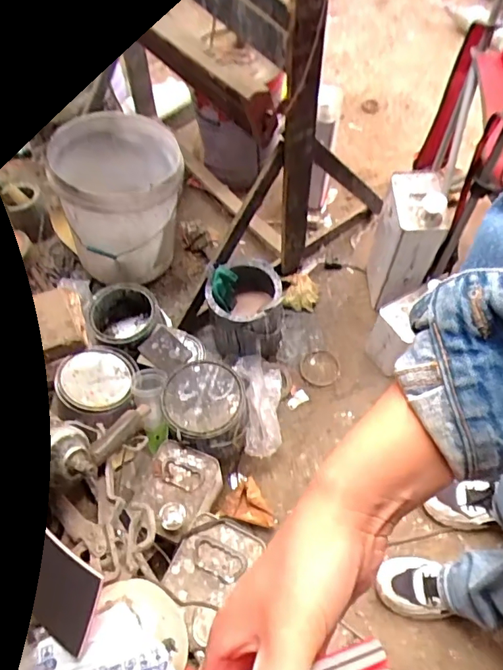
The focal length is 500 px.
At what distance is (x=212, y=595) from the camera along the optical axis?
0.735 m

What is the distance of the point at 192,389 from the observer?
99.6cm

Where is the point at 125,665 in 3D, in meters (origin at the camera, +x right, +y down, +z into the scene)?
(-0.114, 0.299, 0.455)

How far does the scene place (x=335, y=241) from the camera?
1.447 metres

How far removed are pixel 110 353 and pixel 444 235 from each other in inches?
29.74

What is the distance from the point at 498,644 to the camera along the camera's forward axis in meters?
0.939

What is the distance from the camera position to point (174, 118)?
1843 mm

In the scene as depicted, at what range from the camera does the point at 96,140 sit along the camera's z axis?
1.276 metres

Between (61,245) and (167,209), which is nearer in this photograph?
(167,209)

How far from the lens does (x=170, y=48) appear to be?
1.139 metres

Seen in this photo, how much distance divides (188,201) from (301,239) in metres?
0.377

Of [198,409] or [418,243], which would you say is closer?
[198,409]

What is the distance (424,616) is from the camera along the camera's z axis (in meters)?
0.966

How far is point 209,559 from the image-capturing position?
0.762 m

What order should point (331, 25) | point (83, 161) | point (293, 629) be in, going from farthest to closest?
point (331, 25) > point (83, 161) > point (293, 629)

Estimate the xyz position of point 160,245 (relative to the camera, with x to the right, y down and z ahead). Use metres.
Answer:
(-0.231, -0.226, 1.275)

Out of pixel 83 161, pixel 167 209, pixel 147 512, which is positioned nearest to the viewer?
pixel 147 512

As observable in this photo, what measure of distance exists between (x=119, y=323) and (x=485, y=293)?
108.1 centimetres

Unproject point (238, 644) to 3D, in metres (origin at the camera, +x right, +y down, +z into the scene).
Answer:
(-0.006, 0.145, 0.236)

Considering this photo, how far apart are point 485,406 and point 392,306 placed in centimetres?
89.4

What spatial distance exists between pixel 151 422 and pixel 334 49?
2.223 m

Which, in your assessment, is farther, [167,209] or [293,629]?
[167,209]

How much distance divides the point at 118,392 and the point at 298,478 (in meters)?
0.429
